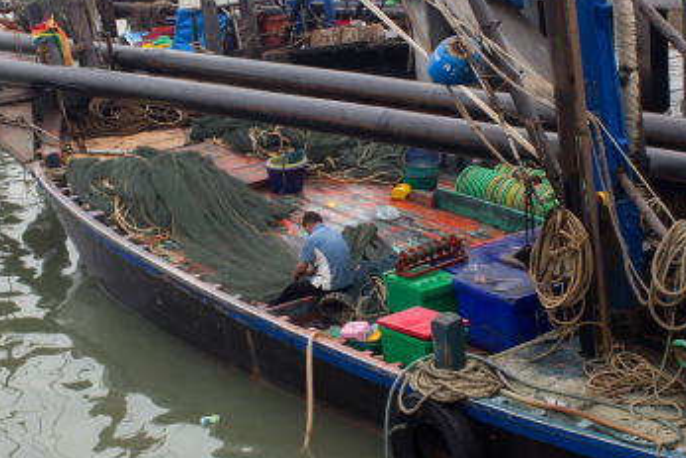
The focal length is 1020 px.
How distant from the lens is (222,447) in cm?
852

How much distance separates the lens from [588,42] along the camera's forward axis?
685 centimetres

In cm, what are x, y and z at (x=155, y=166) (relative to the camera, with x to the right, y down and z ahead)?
(-211, -70, 1139)

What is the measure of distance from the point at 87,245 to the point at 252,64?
2.78 m

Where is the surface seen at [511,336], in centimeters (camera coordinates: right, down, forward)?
(126, 81, 772)

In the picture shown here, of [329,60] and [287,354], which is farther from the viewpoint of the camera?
[329,60]

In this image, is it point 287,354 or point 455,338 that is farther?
point 287,354

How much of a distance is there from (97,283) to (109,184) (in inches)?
49.8

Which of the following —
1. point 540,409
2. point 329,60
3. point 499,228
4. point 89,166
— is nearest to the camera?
point 540,409

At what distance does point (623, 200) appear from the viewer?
23.2 feet

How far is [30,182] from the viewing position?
54.2 ft

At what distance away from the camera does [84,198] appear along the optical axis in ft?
38.3

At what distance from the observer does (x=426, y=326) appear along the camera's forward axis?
7.50 meters

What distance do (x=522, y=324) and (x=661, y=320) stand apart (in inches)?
46.3

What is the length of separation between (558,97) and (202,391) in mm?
4574

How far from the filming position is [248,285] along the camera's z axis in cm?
931

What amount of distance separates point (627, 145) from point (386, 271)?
8.94ft

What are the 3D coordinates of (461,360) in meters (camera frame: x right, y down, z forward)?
(0.83, 0.92, 7.15)

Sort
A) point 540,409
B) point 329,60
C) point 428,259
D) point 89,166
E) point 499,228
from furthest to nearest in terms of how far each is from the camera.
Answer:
1. point 329,60
2. point 89,166
3. point 499,228
4. point 428,259
5. point 540,409

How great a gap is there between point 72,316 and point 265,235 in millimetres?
2550

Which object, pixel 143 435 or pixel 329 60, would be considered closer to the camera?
pixel 143 435

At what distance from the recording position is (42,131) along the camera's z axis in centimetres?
1357

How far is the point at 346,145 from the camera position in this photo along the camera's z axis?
12787 millimetres
